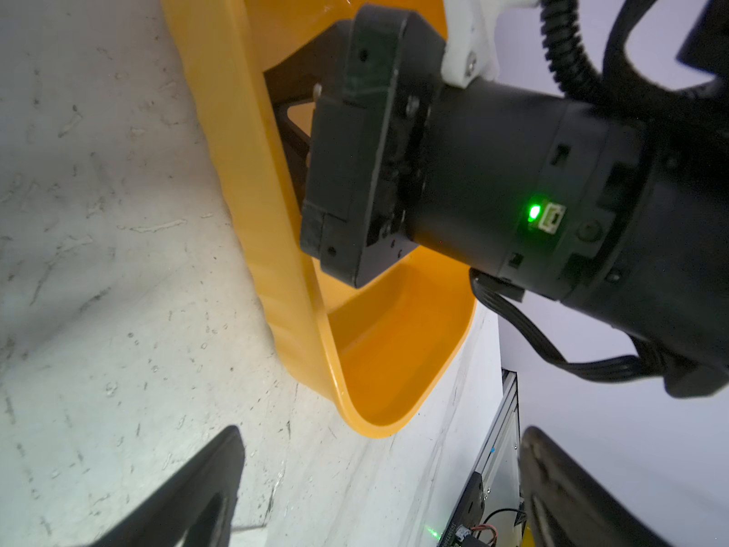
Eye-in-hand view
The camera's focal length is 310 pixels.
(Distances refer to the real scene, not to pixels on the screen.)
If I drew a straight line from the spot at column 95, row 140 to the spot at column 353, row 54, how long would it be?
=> approx. 10.8 cm
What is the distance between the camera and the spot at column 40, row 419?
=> approx. 11.4 cm
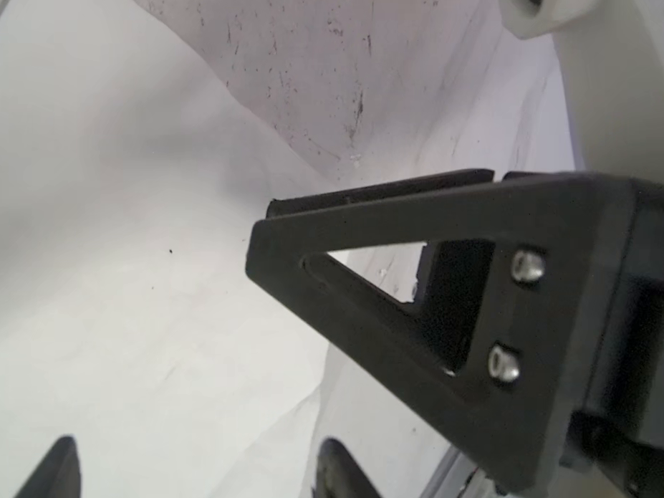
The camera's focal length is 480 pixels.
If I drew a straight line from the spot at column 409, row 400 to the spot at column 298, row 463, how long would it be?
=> approx. 14.3 cm
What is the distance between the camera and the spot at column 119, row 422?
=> approx. 16.7 cm
